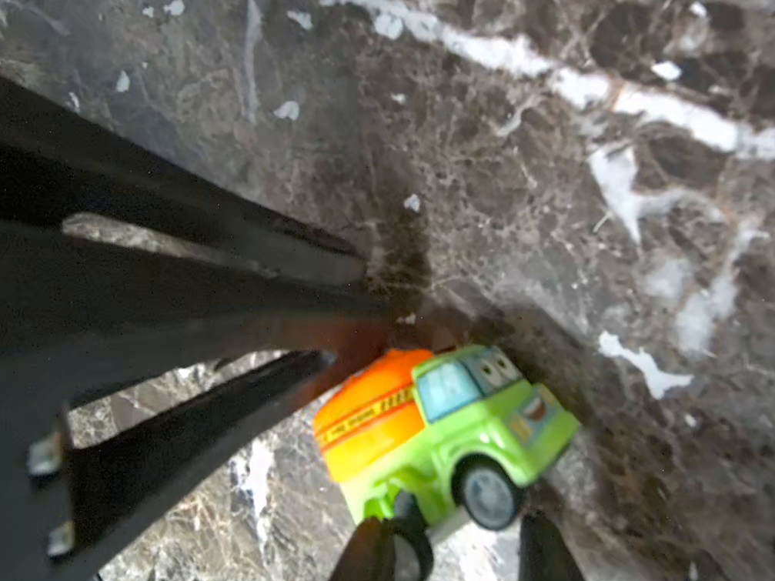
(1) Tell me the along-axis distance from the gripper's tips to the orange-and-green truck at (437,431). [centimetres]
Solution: 0.9 centimetres
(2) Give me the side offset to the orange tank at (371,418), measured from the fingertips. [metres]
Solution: left 0.016 metres
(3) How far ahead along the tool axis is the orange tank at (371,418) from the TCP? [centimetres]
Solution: 1.6 centimetres
